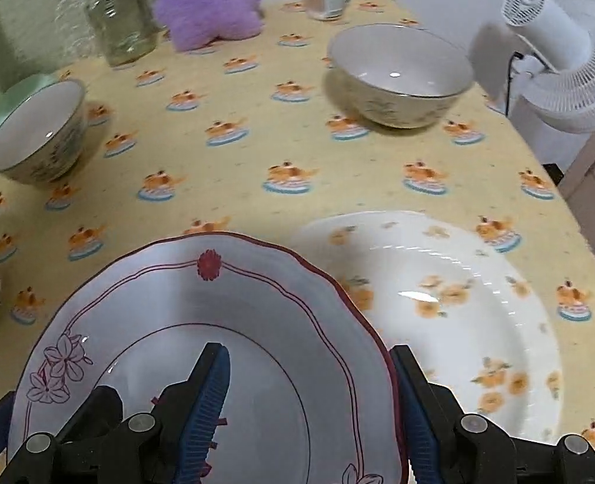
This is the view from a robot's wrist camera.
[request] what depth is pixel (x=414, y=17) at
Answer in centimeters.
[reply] 44.5 cm
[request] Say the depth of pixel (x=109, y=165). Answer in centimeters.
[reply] 32.1 cm
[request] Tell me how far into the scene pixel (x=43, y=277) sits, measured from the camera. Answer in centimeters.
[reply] 26.4 cm
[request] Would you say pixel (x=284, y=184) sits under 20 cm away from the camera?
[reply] nope
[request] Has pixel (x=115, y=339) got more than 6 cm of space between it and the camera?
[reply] yep
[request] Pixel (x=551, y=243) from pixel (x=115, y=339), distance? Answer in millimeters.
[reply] 320 mm
